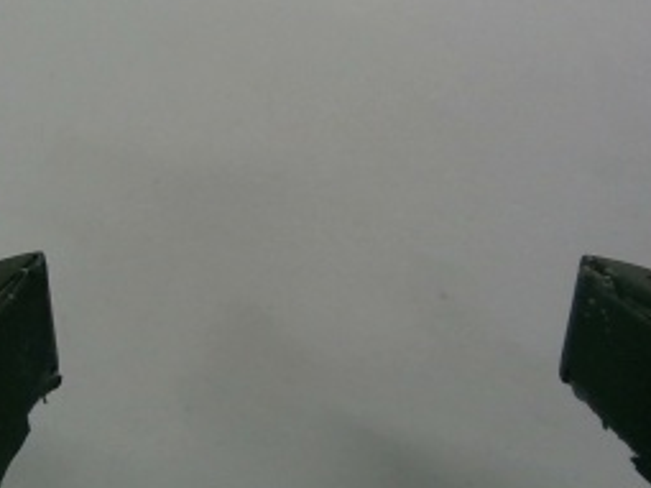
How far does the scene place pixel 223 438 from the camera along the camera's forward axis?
128 mm

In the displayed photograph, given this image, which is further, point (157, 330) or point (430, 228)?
point (430, 228)

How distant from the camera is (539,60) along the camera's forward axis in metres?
0.226

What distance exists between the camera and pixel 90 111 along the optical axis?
7.15 inches

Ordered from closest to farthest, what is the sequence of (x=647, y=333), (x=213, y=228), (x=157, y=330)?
1. (x=647, y=333)
2. (x=157, y=330)
3. (x=213, y=228)

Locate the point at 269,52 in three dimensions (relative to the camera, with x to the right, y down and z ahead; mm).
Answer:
(-22, -73, 211)

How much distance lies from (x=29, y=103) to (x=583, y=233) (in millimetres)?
185

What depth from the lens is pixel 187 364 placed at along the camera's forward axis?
0.447 feet

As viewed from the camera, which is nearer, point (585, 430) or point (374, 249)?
point (585, 430)

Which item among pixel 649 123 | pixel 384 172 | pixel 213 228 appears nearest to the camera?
pixel 213 228

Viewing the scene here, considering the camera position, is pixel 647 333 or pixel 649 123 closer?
pixel 647 333

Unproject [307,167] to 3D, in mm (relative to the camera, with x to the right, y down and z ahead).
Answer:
(-6, -25, 179)

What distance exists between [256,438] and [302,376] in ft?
0.062

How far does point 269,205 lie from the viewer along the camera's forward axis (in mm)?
168

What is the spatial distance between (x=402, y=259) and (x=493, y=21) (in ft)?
0.430

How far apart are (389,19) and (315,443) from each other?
0.572 feet

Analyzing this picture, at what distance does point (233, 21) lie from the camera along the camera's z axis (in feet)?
0.720

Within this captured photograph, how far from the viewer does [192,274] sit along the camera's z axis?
151 mm

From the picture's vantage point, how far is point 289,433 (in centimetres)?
13.1

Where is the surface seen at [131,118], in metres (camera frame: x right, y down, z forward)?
(-0.066, -0.042, 0.182)

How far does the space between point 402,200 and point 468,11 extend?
11.2 centimetres

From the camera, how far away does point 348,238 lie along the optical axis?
16.5 cm

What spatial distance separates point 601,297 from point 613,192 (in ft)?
0.382
